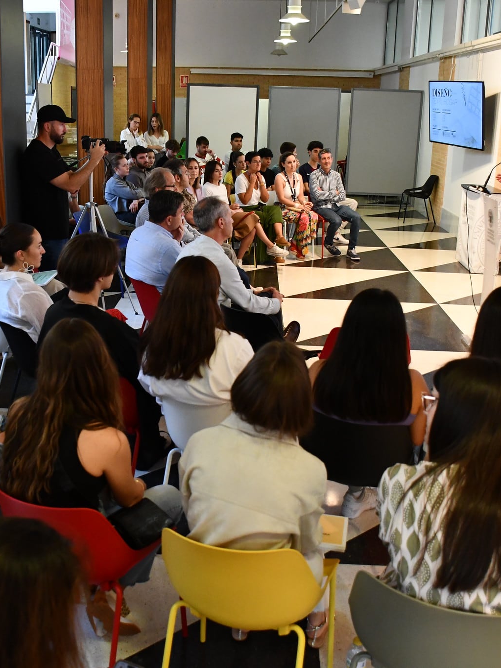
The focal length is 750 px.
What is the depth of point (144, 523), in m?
2.094
